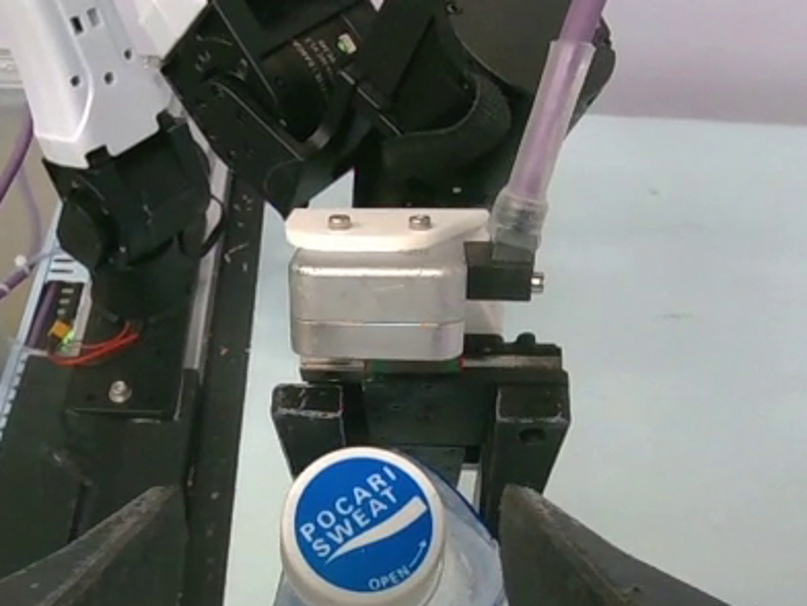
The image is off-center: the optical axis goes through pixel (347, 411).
Vector, fingertips to the blue label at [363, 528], camera axes x forward, y right, z down, centimeters.
Answer:
(-1.0, 0.4, 0.3)
Find x, y, z, in centimeters, such that the Pocari Sweat bottle is at the fingertip point plus (x, y, z) along the camera axes x forward, y right, z down.
Answer:
(-1.3, 0.9, 1.4)
